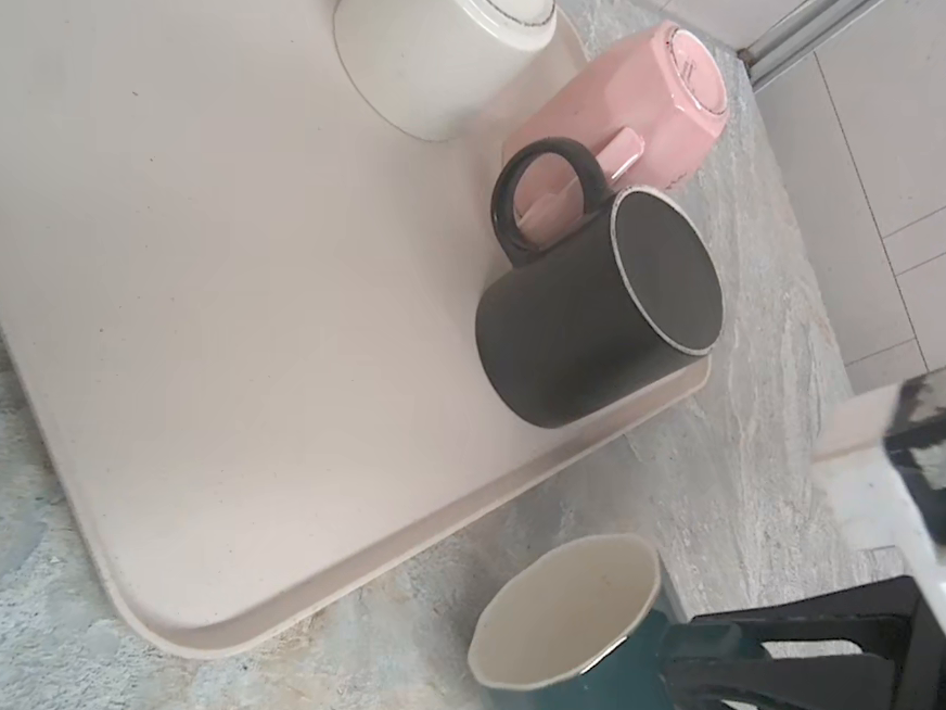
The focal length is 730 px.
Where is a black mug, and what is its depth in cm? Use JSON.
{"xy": [600, 317], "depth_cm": 31.2}
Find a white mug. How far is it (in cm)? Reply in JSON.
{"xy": [448, 1], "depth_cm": 31.6}
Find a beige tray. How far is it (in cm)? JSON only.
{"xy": [239, 258], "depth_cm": 29.1}
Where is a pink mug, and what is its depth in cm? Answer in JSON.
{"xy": [643, 104], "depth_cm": 35.7}
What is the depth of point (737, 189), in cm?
63.7
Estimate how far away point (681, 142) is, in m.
0.367
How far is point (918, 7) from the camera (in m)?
0.682
